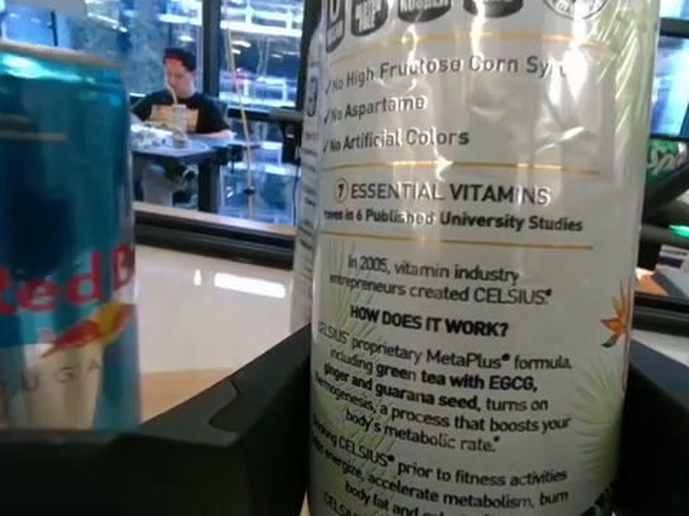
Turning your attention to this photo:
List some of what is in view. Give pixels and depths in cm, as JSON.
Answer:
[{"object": "palm-leaf design", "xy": [594, 384], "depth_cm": 6.2}, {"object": "blue-and-silver slim energy-drink can", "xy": [22, 245], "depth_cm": 11.4}]

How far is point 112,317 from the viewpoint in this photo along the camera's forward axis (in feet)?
0.447

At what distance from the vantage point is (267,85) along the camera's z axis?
317.4 centimetres

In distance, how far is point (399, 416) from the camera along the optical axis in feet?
0.208

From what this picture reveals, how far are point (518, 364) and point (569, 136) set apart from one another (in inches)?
1.21

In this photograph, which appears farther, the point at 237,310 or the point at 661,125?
the point at 661,125

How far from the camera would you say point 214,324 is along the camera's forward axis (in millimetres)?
371

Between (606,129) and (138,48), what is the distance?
3633mm

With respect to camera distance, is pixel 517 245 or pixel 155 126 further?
pixel 155 126

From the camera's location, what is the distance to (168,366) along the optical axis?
12.30 inches

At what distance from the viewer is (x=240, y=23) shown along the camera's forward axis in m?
3.096

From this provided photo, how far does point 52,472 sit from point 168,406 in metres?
0.178

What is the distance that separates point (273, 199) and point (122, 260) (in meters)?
3.002

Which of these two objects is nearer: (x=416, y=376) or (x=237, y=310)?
(x=416, y=376)

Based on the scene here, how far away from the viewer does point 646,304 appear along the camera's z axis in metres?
0.471

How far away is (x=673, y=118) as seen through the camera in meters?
2.922

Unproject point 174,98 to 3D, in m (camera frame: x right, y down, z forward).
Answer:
(-0.940, -0.892, 2.682)

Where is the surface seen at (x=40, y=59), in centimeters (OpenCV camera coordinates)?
(-6.6, -4.3, 10.7)
